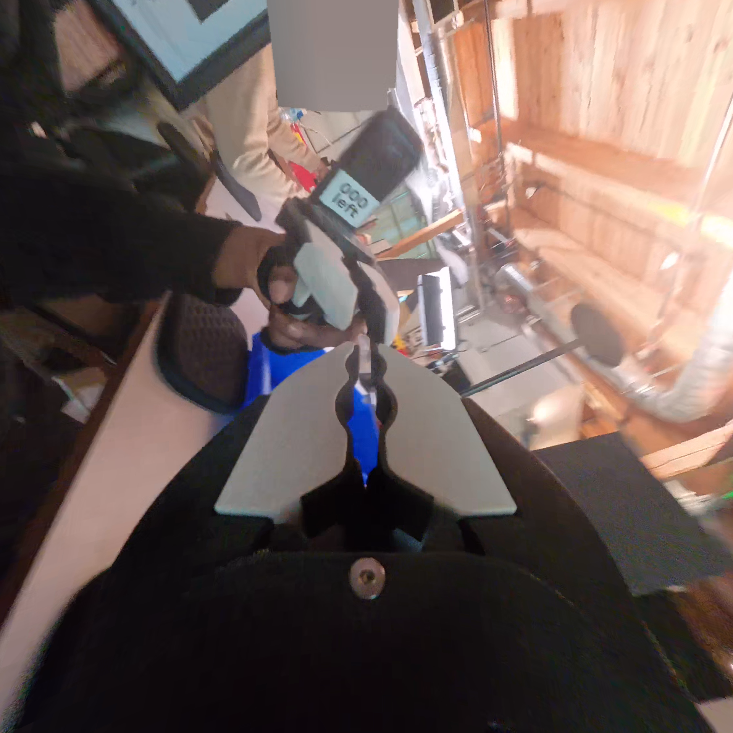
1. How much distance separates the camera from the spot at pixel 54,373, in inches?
It's 35.3 in away.
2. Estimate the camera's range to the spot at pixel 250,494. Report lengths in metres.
The depth is 0.067 m.
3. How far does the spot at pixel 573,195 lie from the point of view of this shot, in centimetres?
About 372.2 cm.
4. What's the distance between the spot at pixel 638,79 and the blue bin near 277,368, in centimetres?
I'd say 377.8 cm.
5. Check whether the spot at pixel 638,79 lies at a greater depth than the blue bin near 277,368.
Yes.
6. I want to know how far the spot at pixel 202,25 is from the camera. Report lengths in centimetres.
That's 36.4 cm.
